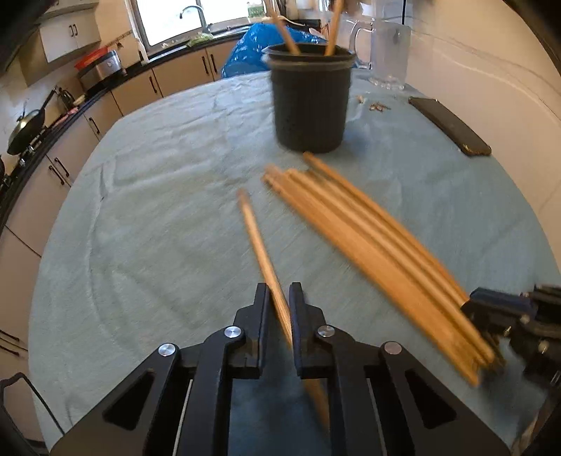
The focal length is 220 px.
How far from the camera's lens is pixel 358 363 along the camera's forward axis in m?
0.060

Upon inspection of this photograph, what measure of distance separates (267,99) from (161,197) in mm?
224

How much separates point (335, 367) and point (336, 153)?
0.192 m

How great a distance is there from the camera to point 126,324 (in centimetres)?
12.1

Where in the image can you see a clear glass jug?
[389, 46]

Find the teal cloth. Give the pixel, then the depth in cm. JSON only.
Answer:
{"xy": [147, 218], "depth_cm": 17.5}

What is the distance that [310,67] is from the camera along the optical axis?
0.408 ft

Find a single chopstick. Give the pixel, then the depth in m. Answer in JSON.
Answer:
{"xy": [258, 242], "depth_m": 0.150}

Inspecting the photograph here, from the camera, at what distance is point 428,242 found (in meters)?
0.138

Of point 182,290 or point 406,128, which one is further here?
point 406,128

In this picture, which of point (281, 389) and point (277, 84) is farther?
point (277, 84)

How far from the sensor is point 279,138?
0.207 metres

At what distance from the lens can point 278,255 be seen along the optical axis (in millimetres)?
145

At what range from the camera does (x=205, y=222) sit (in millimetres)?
166

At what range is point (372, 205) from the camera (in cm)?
15.5

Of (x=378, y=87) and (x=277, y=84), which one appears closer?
(x=277, y=84)

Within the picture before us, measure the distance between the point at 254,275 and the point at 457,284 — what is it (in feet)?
0.483

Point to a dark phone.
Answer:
[451, 126]

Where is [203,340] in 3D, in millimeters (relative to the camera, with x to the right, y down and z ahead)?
(-47, 66, 117)

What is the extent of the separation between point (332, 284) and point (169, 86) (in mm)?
1525

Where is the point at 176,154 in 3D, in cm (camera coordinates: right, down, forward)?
(-12.3, -9.5, 22.7)

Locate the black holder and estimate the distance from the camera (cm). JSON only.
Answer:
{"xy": [311, 102], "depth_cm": 15.4}
